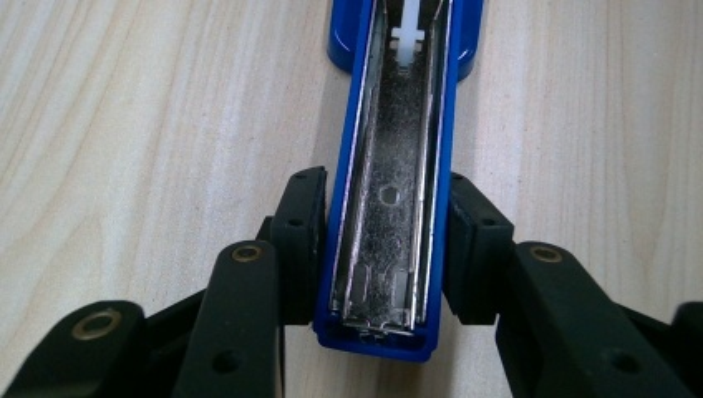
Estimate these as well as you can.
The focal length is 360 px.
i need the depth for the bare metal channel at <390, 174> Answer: ~3.4 in
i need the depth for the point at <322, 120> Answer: ~4.7 in
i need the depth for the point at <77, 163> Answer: ~4.6 in
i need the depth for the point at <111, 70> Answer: ~5.0 in
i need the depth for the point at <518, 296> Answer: ~2.6 in
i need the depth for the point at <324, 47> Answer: ~5.0 in
